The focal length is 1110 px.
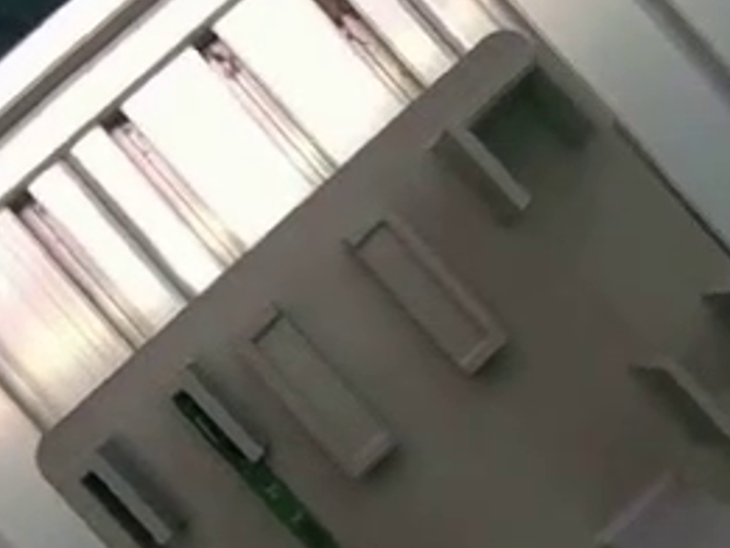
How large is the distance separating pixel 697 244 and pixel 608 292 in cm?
3.3

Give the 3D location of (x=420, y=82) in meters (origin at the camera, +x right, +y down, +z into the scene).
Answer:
(0.018, -0.063, 0.363)

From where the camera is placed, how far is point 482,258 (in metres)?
0.35

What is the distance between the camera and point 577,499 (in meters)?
0.35

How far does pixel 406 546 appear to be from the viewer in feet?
1.15

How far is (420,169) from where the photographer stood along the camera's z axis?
1.160 feet

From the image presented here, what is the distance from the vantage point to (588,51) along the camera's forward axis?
0.36m

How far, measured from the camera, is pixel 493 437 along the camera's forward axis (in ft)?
1.15

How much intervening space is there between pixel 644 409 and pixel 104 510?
170mm

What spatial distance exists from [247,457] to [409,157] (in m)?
0.11

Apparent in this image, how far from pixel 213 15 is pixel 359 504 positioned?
0.17 meters

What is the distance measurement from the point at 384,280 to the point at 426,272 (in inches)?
0.52

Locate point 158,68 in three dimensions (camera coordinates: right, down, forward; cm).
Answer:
(-6.8, -6.8, 36.4)

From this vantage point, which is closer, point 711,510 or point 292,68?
point 711,510

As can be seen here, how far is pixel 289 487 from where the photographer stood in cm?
34.9

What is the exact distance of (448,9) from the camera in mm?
364

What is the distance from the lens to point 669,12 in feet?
1.20

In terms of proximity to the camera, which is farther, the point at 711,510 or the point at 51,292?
the point at 51,292

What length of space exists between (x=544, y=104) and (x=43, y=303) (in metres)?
0.17

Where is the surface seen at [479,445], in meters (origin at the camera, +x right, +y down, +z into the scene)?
(0.036, 0.054, 0.351)
